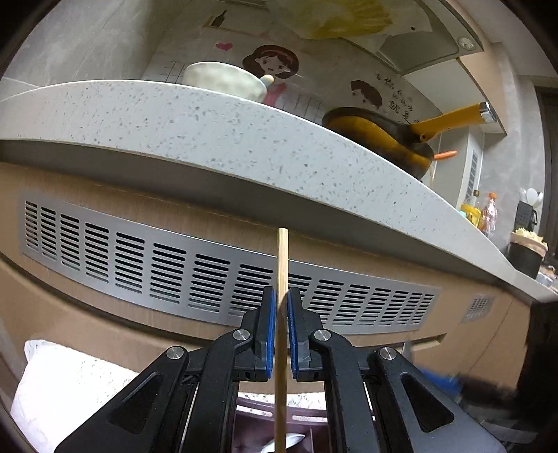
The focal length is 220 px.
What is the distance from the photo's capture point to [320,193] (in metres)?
0.147

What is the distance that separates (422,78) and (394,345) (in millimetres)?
1069

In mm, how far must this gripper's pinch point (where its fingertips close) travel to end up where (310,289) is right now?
73

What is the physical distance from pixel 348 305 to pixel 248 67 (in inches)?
31.08

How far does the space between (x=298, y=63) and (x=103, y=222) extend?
0.820 m

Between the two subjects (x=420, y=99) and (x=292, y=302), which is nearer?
(x=292, y=302)

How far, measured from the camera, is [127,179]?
0.429ft

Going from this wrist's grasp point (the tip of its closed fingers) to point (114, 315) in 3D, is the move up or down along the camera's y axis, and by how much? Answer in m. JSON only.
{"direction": "down", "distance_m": 0.053}

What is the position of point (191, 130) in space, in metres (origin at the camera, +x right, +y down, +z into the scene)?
(-0.055, -0.066, 0.115)

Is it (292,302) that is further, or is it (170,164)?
(170,164)

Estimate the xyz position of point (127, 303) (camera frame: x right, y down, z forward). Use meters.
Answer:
(-0.145, 0.065, 0.159)

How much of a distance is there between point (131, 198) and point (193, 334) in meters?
0.137

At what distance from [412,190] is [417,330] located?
251 mm

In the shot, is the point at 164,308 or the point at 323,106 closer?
the point at 164,308

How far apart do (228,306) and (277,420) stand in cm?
11.1

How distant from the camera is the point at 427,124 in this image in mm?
285

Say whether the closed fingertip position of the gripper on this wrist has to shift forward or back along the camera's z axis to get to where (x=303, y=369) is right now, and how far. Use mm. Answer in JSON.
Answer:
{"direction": "back", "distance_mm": 66}

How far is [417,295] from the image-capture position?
0.243 m

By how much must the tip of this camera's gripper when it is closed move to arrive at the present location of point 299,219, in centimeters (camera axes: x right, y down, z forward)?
(1.6, -4.8, 4.3)

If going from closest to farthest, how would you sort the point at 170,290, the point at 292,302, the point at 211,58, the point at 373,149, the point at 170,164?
1. the point at 292,302
2. the point at 170,164
3. the point at 170,290
4. the point at 373,149
5. the point at 211,58

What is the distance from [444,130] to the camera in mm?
266

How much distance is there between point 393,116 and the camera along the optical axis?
746 millimetres

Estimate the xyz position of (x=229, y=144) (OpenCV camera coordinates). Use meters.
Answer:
(-0.032, -0.057, 0.124)

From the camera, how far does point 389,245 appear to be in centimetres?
20.4

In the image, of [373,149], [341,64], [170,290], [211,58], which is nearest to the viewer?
[170,290]

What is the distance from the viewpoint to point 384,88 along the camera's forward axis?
698 mm

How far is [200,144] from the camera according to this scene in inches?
4.71
